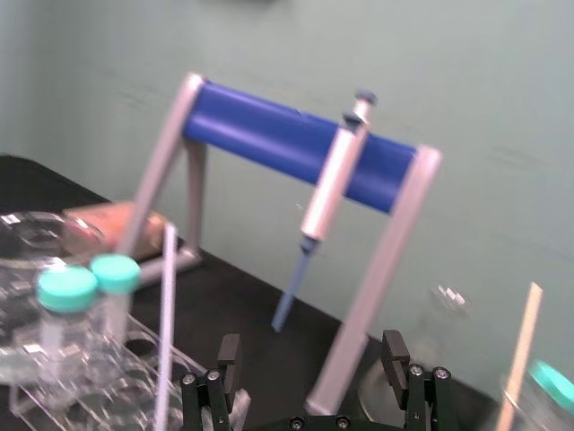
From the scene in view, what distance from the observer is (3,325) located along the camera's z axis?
262 millimetres

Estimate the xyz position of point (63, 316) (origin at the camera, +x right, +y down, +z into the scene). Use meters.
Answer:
(-0.152, 0.064, 0.234)

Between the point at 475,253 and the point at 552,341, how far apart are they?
200 millimetres

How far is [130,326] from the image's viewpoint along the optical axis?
1.020ft

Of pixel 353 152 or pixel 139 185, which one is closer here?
pixel 353 152

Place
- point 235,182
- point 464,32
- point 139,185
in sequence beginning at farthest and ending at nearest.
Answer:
1. point 139,185
2. point 235,182
3. point 464,32

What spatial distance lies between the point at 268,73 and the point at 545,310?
72.1cm

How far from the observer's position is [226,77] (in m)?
0.839

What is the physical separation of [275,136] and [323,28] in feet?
1.526

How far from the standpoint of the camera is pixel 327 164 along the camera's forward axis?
1.071 ft

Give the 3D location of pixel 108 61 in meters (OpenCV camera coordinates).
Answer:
(-0.521, -0.459, 1.005)

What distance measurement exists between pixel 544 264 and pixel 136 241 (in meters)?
0.657

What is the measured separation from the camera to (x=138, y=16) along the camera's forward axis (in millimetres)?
927

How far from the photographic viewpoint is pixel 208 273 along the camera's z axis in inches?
21.40

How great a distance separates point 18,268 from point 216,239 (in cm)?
69.0

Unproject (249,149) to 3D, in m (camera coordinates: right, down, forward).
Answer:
(-0.044, -0.078, 0.385)

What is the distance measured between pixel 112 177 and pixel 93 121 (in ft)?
0.594

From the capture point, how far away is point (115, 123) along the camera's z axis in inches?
40.78

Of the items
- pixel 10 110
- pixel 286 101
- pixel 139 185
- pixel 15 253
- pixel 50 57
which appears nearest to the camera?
pixel 15 253

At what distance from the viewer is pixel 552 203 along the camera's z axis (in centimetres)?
58.9

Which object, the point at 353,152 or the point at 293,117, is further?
the point at 293,117

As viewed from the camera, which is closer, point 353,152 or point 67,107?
point 353,152

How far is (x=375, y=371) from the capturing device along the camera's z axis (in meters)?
0.373
